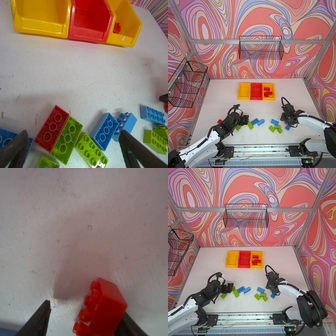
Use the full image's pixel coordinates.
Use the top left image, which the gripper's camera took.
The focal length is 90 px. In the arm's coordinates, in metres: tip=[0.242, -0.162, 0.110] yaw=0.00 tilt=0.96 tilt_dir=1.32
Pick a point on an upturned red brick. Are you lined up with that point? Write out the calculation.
Upturned red brick: pixel (52, 127)
Going straight down, the gripper lands at: (56, 134)
Offset right in the picture ≈ -0.007 m
Offset up in the picture ≈ 0.010 m
Picture right, in the arm's axes = (cos(yaw), sin(yaw)) = (cos(0.00), sin(0.00)) = (1.000, 0.000)
Picture up, in the arm's axes = (-sin(yaw), cos(yaw)) = (0.000, 1.000)
Move = offset right * picture right + offset up * picture up = -0.007 * (1.000, 0.000) + 0.010 * (0.000, 1.000) = (-0.007, 0.010) m
Target = tip + move = (0.242, -0.162) + (-0.007, 0.010) = (0.235, -0.152) m
Length of the move = sqrt((-0.007)^2 + 0.010^2) = 0.012 m
Lined up (within 0.02 m)? 0.012 < 0.02, so yes
